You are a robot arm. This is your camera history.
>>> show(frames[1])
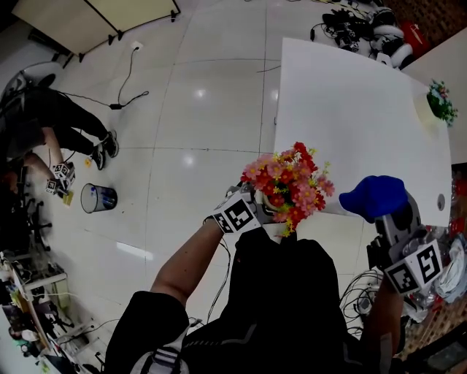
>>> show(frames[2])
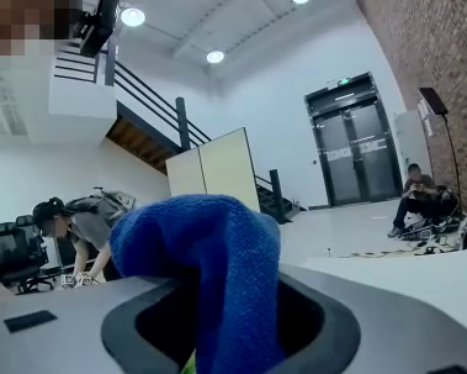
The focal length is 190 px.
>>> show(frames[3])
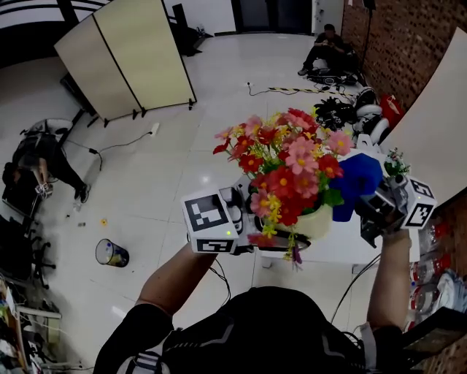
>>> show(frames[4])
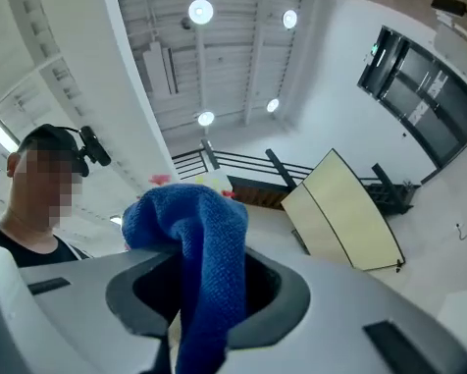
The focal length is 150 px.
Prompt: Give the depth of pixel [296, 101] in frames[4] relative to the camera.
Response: 17.9 ft

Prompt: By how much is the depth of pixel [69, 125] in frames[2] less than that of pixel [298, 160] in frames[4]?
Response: 10.8 ft

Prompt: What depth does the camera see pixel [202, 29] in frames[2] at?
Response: 14.5 ft

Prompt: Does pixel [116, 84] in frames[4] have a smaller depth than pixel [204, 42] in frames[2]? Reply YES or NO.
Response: YES

